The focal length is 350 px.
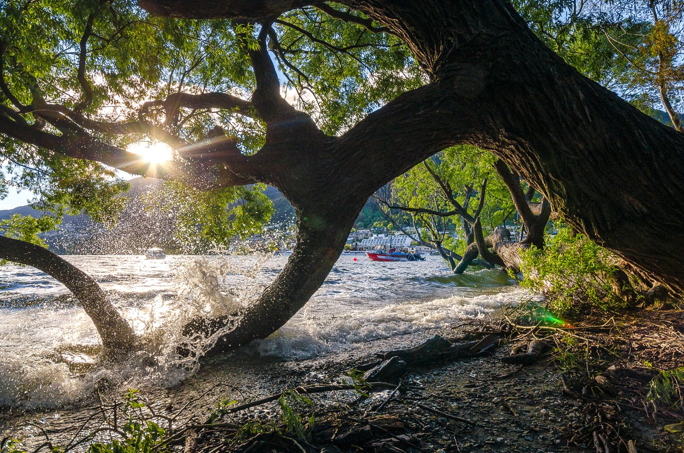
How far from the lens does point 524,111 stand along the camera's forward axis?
3.81 meters

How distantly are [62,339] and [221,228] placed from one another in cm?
413

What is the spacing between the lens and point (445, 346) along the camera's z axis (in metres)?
4.61

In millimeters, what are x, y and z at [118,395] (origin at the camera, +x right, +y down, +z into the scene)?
(-2566, 1938, 3923)

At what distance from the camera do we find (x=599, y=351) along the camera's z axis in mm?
3893

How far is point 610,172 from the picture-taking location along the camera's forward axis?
3726mm

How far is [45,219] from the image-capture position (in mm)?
10017

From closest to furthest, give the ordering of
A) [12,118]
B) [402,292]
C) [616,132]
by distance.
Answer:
1. [616,132]
2. [12,118]
3. [402,292]

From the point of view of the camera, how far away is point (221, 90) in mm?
8137

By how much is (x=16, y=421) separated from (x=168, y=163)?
398 centimetres

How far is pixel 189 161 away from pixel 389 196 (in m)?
26.5

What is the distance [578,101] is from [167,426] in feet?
16.2

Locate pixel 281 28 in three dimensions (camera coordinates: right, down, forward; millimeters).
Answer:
(-1598, -5157, 8911)

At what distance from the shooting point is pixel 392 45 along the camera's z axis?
8.44 metres

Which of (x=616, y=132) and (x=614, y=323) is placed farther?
(x=614, y=323)

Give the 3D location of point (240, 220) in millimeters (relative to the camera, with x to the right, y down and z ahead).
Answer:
(-2886, -186, 9705)

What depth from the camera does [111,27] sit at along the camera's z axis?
5708 millimetres

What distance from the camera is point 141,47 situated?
5.81 m

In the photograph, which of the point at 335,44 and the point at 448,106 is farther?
the point at 335,44

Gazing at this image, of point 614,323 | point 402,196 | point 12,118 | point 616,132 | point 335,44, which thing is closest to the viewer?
point 616,132

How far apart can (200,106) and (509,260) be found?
40.9 feet

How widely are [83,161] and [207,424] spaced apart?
884 centimetres

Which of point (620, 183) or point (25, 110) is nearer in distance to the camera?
point (620, 183)
